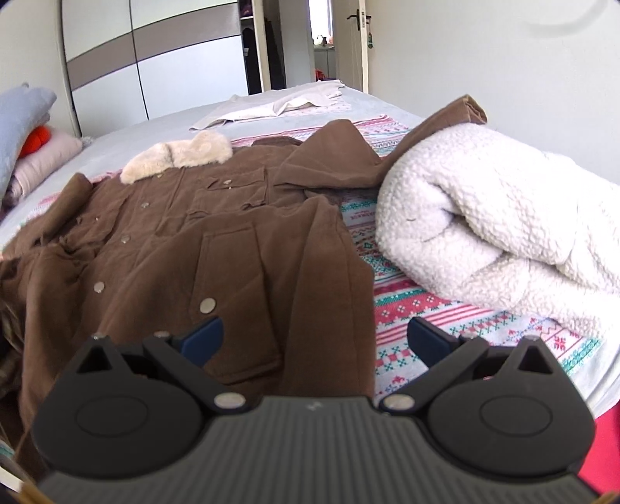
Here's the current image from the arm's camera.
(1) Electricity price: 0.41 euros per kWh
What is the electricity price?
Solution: The electricity price is 0.41 euros per kWh.
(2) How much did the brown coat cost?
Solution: Can't tell from the photo.
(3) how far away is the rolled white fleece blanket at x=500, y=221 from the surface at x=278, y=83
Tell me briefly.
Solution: The surface at x=278, y=83 and the rolled white fleece blanket at x=500, y=221 are 399.2 cm apart.
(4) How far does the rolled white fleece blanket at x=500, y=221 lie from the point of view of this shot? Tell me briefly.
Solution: In camera coordinates, the rolled white fleece blanket at x=500, y=221 has a depth of 15.2 cm.
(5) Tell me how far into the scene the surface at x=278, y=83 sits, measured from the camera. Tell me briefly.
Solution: From where the picture was taken, the surface at x=278, y=83 is about 338.8 cm away.
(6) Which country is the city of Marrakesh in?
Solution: Morocco.
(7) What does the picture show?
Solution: A brown coat with a pale fuzzy collar lies on a bed beside a bundled white fleece blanket, with a black gripper in the foreground.
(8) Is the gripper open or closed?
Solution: It's open.
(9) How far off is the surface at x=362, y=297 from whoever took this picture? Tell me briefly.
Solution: From where the picture was taken, the surface at x=362, y=297 is about 17.5 cm away.
